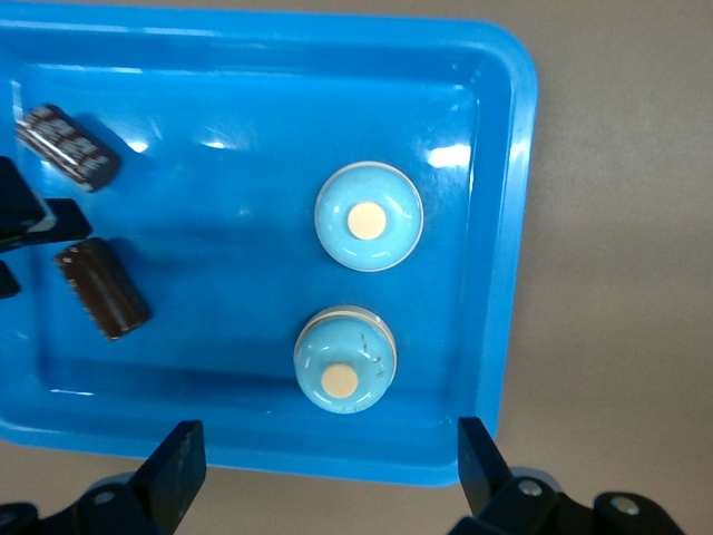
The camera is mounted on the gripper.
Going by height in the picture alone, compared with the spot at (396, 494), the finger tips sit higher.
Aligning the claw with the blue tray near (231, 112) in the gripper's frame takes 6.6 centimetres left and 14.3 centimetres up.
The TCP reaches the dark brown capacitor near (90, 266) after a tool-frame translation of 15.2 centimetres left, 4.9 centimetres up and 10.6 centimetres forward.
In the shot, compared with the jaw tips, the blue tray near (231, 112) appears higher.
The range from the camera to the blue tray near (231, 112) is 26.1 centimetres.
